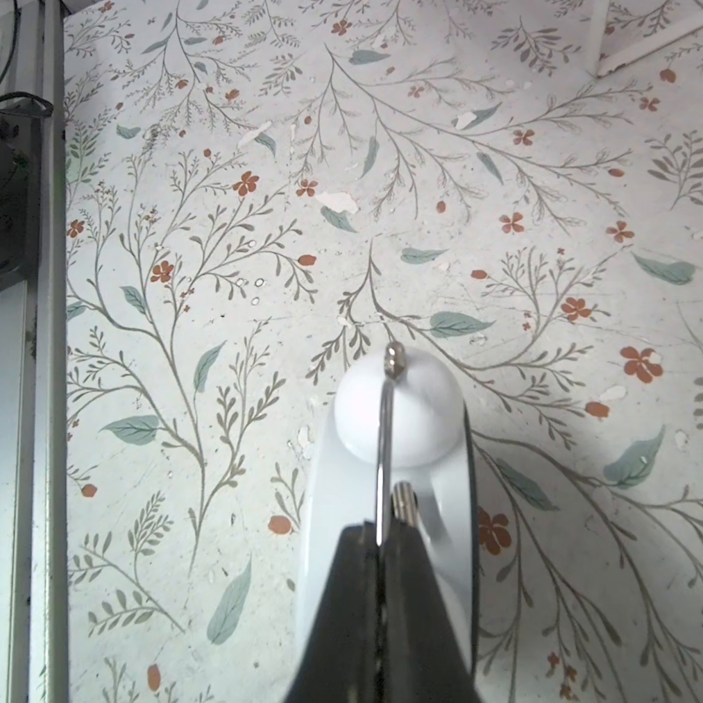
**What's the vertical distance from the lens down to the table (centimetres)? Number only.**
21.8

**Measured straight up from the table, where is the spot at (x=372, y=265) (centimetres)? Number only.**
0.0

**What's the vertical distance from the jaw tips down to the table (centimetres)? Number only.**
11.2

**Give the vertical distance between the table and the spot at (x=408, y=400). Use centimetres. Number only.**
10.3

